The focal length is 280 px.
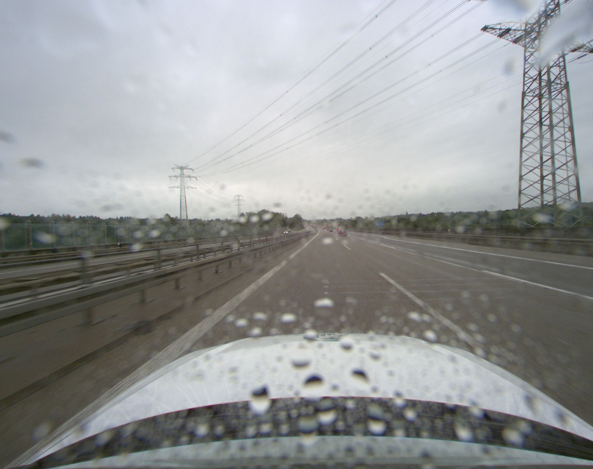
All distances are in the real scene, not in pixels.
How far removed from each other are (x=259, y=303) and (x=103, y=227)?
115 ft

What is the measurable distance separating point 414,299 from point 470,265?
256 inches

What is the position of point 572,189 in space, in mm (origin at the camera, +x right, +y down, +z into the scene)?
(45563, -7214, 41359)

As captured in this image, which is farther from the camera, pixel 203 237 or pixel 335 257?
pixel 203 237

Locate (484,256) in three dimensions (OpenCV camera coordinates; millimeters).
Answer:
(9686, 1141, 13368)

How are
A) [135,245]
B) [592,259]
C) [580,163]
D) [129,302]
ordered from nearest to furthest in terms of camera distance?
[129,302]
[592,259]
[135,245]
[580,163]

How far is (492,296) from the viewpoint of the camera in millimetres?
5694

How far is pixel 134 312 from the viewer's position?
5.35 meters

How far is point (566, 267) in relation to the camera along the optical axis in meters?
9.33

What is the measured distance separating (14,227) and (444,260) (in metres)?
32.6

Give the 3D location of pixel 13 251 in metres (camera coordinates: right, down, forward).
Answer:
(-22.78, 1.38, 24.89)

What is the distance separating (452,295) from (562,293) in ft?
7.96

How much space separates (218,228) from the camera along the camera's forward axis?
2675 inches

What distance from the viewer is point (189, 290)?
7.22 meters

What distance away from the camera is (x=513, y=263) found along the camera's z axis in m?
10.8

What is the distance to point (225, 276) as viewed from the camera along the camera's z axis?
9210mm

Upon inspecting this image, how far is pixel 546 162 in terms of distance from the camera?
47118 millimetres

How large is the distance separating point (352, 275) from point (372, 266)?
94.5 inches

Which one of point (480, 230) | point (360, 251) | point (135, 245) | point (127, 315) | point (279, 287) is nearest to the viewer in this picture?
point (127, 315)

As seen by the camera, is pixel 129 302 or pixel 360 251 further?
pixel 360 251

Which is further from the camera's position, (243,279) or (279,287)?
(243,279)

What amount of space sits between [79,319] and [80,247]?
104 feet

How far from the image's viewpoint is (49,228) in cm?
2807
